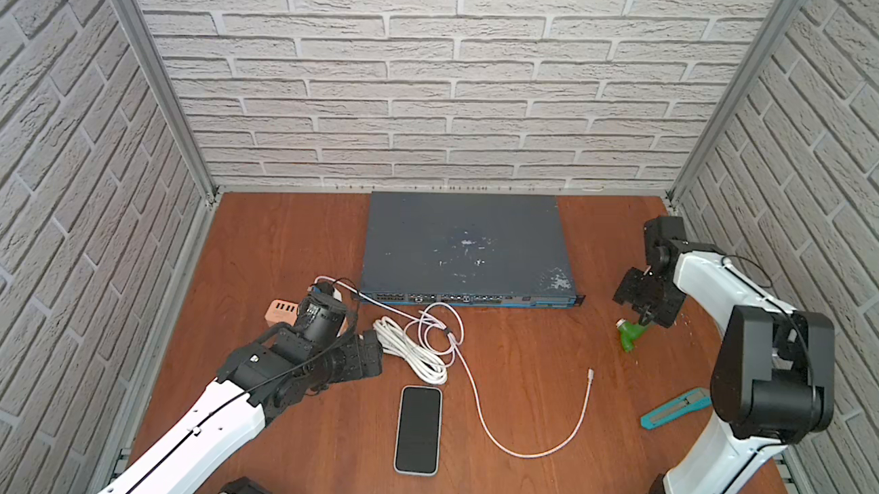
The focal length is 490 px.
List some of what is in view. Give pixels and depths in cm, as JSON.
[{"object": "black smartphone grey case", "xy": [418, 448], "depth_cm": 83.6}]
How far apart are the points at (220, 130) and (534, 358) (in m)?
0.854
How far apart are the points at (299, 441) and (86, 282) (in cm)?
44.4
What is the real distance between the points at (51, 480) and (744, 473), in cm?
95.5
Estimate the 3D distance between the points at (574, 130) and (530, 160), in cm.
12.5
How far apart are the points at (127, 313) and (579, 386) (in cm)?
86.5
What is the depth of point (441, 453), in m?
0.836
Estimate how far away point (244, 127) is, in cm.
112.7
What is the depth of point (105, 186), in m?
0.860
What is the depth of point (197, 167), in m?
1.181
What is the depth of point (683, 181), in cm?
121.7
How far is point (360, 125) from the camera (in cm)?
111.8
